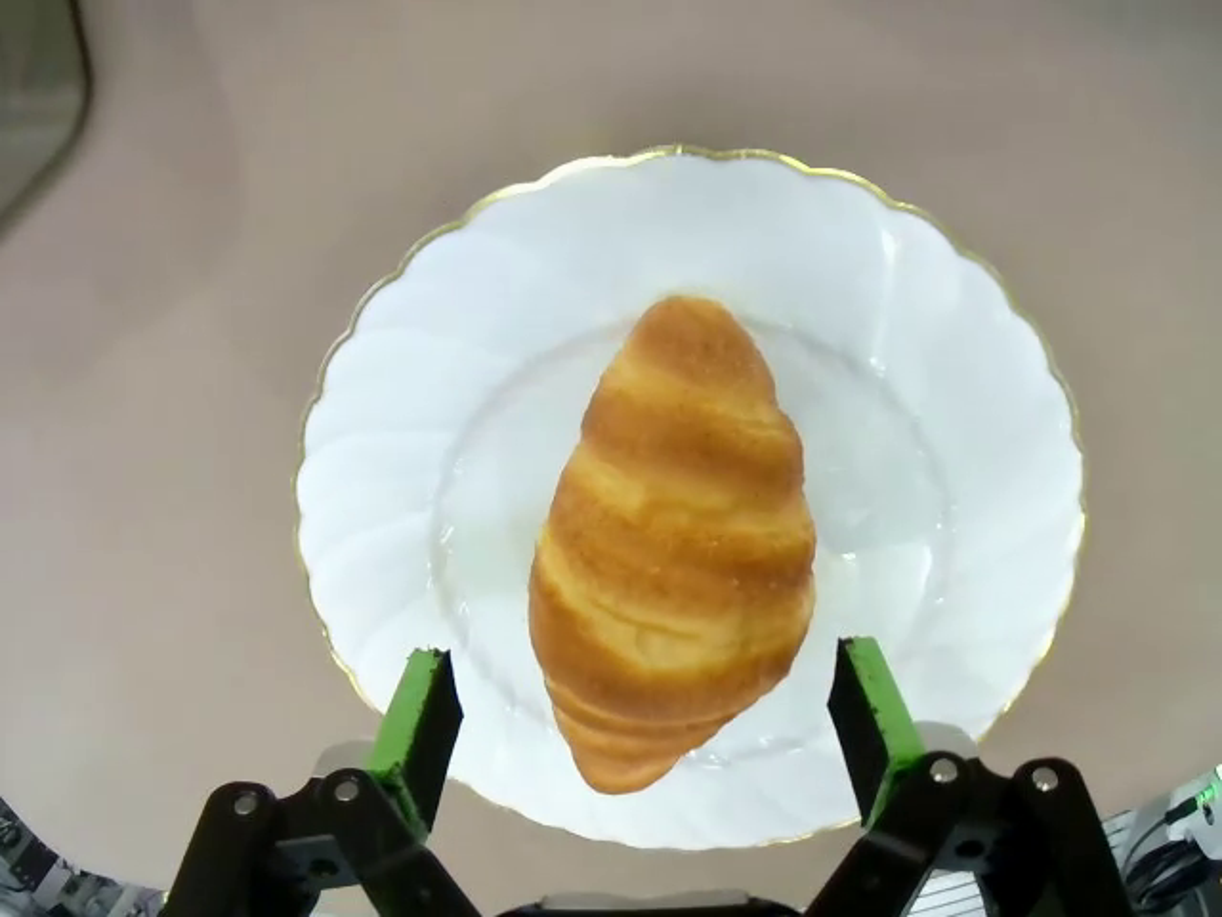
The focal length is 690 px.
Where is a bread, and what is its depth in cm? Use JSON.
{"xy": [673, 537], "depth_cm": 13.8}
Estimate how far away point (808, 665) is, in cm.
19.3
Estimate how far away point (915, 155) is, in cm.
14.0
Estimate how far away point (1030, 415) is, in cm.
14.8
